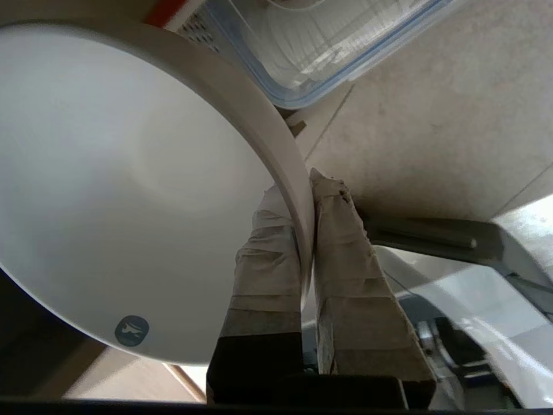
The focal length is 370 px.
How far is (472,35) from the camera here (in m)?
0.56

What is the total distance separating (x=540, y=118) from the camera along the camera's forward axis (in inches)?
22.60

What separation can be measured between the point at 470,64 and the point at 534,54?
83 mm

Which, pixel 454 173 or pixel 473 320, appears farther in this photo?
pixel 454 173

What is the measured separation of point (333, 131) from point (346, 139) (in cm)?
2.9

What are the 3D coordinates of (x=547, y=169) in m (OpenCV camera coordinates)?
(0.436, -0.061, 0.601)

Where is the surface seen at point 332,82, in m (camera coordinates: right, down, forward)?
(0.053, -0.120, 0.359)

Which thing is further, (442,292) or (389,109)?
(389,109)

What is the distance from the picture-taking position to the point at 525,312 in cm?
48.8

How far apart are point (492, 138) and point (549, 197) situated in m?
0.14

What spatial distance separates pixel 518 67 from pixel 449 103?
10.4 centimetres

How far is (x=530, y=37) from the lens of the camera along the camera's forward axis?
1.757 ft

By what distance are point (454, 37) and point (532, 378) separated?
51.1 centimetres

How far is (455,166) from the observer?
0.65m

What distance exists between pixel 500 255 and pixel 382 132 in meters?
0.28

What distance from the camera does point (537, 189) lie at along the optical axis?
619 mm

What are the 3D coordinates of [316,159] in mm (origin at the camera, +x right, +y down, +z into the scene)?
(78, -93, 735)

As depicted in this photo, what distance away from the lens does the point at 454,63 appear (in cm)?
58.3

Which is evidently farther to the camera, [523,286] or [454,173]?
[454,173]

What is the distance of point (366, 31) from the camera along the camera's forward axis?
332 millimetres

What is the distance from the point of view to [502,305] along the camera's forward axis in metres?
0.49
